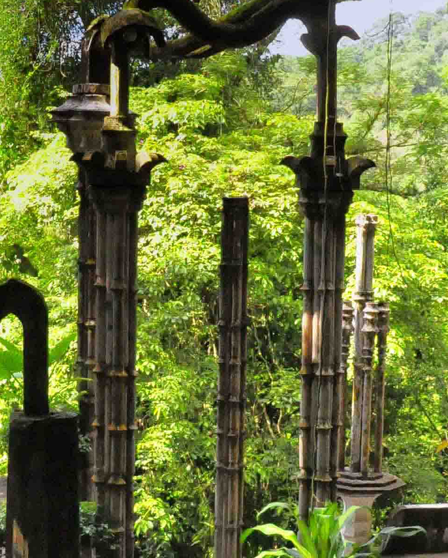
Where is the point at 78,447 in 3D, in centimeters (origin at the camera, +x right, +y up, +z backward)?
(-45, -52, -372)

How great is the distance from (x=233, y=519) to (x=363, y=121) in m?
8.83

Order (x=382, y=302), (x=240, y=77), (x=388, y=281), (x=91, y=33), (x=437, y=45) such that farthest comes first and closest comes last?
(x=437, y=45) > (x=240, y=77) > (x=388, y=281) > (x=382, y=302) > (x=91, y=33)

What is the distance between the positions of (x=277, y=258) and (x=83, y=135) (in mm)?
6663

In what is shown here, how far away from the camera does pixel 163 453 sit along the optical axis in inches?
487

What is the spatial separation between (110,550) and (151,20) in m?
2.82

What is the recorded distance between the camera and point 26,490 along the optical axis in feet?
12.0

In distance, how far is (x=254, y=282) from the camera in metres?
13.2

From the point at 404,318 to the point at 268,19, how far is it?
7281 millimetres

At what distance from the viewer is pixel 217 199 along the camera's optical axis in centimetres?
1247

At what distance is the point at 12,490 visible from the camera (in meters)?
3.69

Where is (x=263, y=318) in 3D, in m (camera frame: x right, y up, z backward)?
(0.43, -0.44, -13.32)

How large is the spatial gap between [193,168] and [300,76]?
5.56 metres

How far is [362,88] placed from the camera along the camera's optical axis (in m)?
16.9

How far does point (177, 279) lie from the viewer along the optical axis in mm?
13158

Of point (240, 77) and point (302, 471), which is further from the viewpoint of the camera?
point (240, 77)

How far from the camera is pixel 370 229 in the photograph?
8.71 metres

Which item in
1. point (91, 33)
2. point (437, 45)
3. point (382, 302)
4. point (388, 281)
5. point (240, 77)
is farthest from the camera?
point (437, 45)

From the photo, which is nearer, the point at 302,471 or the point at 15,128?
the point at 302,471

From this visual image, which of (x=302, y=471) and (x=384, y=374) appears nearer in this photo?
(x=302, y=471)

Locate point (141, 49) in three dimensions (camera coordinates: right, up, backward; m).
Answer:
(-0.44, 1.21, -6.59)

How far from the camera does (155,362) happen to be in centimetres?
1280

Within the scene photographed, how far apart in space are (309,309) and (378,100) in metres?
9.17
